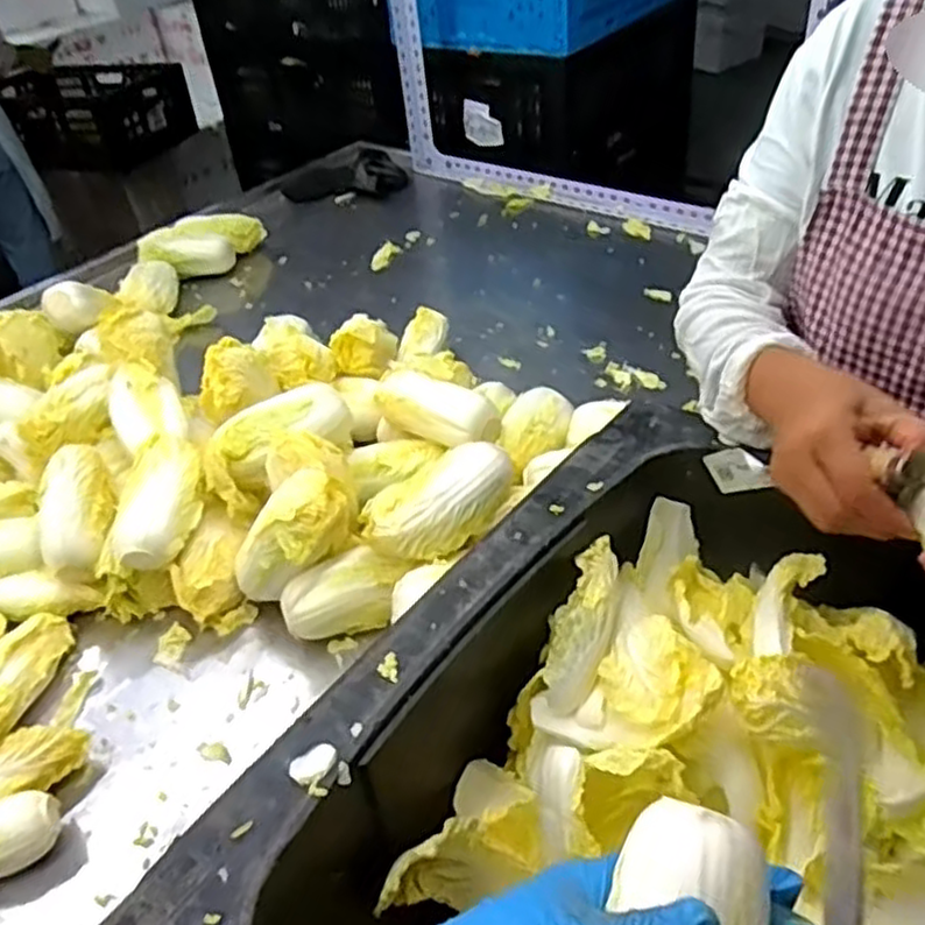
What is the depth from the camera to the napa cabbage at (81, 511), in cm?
77.5
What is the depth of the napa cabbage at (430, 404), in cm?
84.8
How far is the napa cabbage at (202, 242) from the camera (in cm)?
133.7
